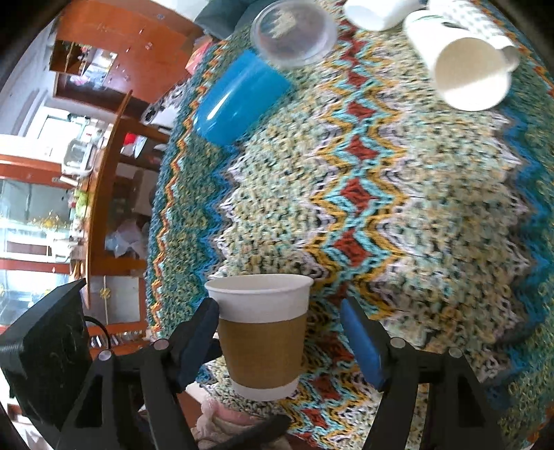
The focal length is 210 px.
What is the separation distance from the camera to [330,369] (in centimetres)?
14.4

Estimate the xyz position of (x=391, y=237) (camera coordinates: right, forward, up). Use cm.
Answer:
(7.6, 13.2, 0.5)

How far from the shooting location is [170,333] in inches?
10.70

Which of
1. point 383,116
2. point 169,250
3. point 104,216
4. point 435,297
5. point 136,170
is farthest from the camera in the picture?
point 136,170

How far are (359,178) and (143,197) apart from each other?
1335 millimetres

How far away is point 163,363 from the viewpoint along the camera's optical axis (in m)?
0.062

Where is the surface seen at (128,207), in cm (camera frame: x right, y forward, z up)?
(-102.6, 117.1, 24.8)

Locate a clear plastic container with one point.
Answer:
[294,33]

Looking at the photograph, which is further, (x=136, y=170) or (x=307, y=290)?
(x=136, y=170)

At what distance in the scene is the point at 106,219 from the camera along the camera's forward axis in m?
0.795

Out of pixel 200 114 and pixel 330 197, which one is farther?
pixel 200 114

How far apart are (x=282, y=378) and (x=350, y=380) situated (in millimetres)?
58

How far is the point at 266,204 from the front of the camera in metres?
0.191

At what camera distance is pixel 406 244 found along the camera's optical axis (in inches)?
4.93

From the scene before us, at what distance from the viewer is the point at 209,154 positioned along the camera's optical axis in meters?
0.245

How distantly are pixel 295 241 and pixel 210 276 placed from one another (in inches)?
4.34

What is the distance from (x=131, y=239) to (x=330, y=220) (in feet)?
4.807

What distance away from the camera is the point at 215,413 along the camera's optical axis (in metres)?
0.207
